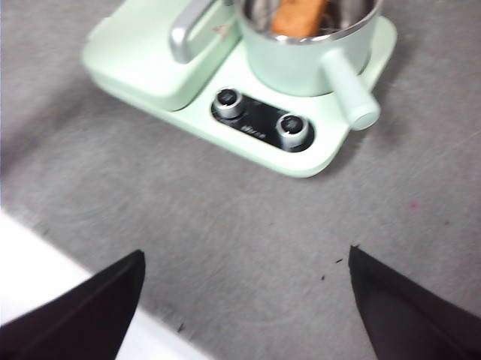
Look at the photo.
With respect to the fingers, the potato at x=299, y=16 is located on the right.
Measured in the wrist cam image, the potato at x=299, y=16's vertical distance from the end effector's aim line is ten centimetres up.
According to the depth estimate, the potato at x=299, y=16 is thirty-six centimetres from the camera.
